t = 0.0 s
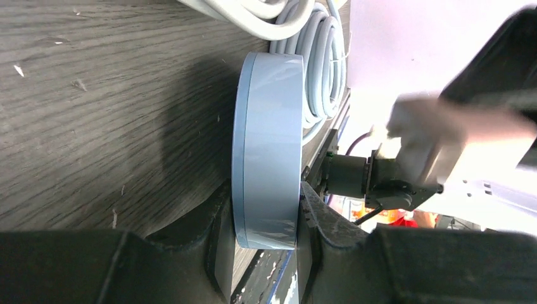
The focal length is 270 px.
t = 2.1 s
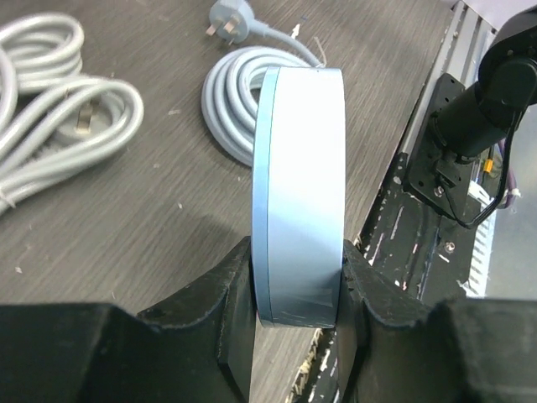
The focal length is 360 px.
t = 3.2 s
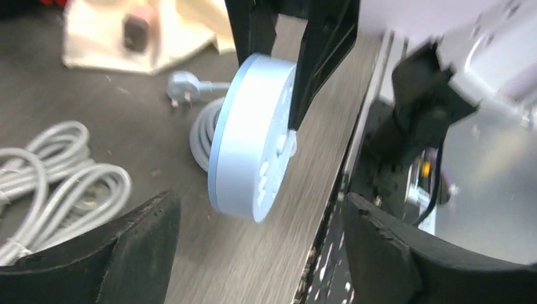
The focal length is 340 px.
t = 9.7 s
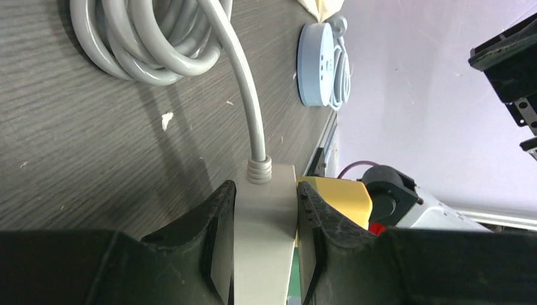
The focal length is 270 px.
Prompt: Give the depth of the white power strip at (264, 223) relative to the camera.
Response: about 12.5 centimetres

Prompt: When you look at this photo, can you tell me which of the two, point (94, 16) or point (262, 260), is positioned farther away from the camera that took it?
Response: point (262, 260)

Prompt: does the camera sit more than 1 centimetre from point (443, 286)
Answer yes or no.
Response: yes

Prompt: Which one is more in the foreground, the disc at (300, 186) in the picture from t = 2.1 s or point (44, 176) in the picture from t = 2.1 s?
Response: the disc at (300, 186) in the picture from t = 2.1 s

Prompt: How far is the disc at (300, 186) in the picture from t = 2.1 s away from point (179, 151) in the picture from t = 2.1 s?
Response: about 18.3 centimetres

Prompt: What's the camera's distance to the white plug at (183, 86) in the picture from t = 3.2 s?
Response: about 40.3 centimetres

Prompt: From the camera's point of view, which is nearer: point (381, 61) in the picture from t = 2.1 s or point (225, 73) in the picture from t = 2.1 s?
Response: point (225, 73) in the picture from t = 2.1 s

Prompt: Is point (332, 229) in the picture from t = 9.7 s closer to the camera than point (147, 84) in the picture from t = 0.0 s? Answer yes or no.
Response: yes

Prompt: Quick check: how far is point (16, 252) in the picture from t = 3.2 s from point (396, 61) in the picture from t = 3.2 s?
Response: about 58.9 centimetres

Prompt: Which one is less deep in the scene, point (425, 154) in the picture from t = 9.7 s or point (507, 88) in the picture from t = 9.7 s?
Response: point (507, 88) in the picture from t = 9.7 s

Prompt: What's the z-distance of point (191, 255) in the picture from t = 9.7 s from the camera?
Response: about 6.3 centimetres

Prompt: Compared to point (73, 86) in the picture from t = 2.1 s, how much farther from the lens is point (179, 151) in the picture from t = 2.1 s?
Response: about 5.3 centimetres

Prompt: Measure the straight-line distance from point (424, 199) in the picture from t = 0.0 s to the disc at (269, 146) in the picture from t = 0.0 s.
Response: about 31.1 centimetres

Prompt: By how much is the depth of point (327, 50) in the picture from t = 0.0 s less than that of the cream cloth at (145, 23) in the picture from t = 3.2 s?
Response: 19.8 centimetres

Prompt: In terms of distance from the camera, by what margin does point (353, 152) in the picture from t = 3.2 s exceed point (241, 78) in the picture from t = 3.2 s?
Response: about 25.6 centimetres

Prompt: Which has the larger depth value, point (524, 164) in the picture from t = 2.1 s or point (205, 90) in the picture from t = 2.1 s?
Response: point (524, 164) in the picture from t = 2.1 s

